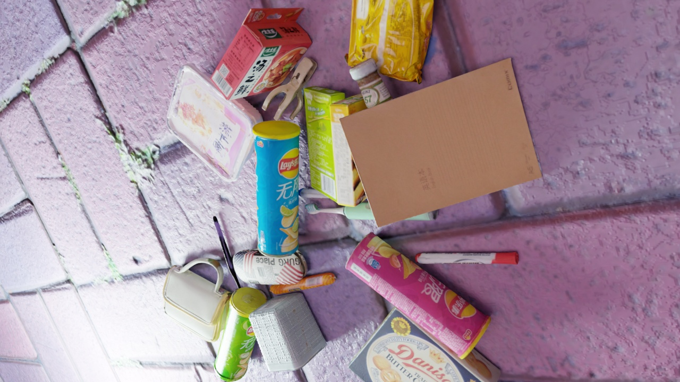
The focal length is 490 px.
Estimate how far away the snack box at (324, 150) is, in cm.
70.8
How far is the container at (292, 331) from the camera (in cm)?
88.1
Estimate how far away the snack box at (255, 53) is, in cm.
68.0
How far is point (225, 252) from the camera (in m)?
0.952
